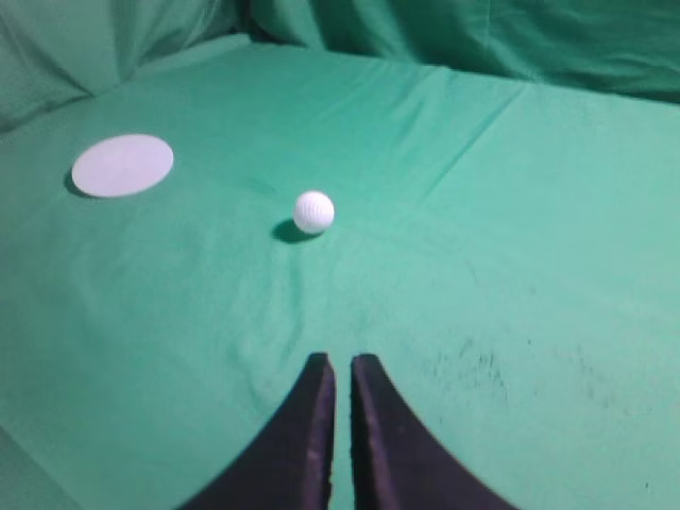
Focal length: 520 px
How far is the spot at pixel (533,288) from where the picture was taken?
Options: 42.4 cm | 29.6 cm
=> 42.4 cm
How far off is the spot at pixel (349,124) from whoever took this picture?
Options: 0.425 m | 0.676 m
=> 0.676 m
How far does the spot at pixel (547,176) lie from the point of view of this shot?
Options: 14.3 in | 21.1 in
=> 21.1 in
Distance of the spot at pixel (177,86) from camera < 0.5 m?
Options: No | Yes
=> No
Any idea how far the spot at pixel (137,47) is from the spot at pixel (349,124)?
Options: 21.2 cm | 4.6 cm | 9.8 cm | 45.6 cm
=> 45.6 cm
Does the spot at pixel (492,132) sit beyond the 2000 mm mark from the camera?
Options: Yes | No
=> No
